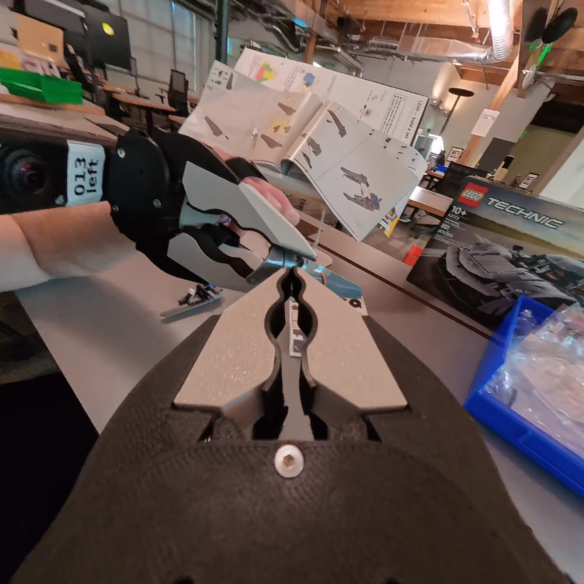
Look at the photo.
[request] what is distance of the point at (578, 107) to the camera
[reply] about 499.0 cm
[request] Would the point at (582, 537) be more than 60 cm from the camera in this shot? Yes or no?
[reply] no
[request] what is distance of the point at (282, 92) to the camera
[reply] about 53.6 cm
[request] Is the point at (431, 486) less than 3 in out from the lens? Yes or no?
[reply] yes
